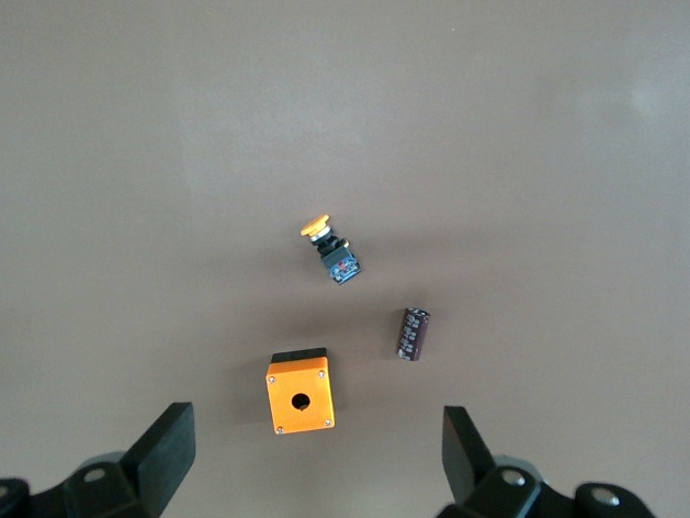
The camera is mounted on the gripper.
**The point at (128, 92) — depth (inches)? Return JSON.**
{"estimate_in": 18.9}

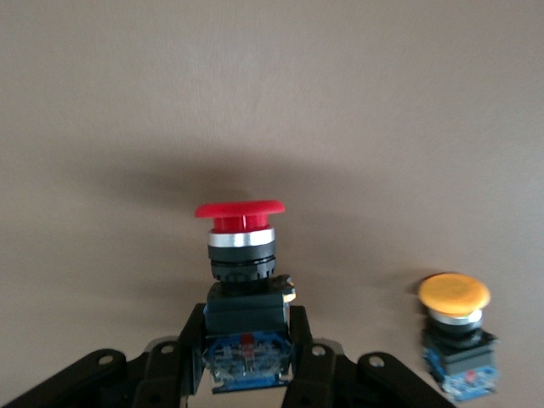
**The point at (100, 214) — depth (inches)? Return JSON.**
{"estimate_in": 7.8}

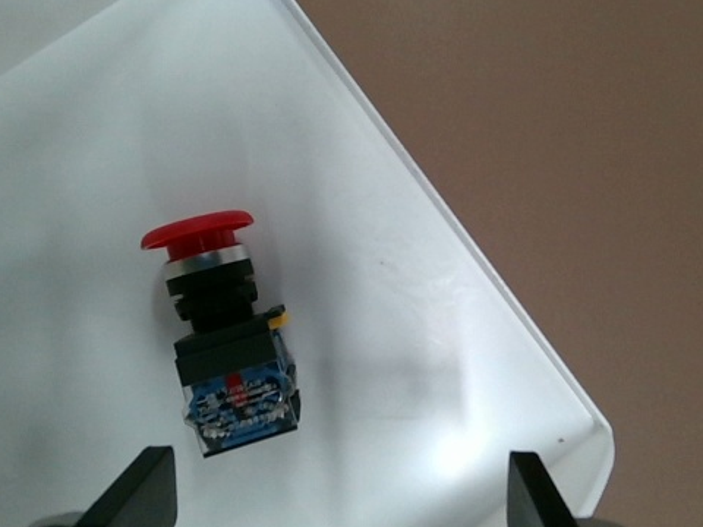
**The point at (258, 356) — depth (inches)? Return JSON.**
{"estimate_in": 7.6}

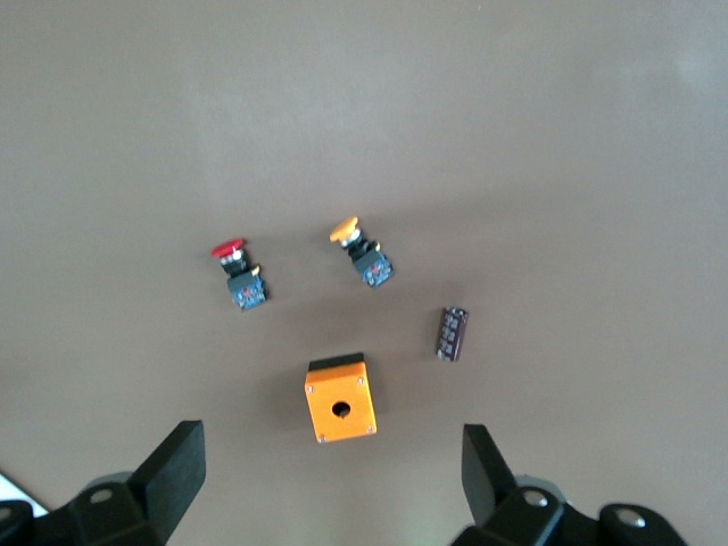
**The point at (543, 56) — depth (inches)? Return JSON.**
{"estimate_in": 18.9}

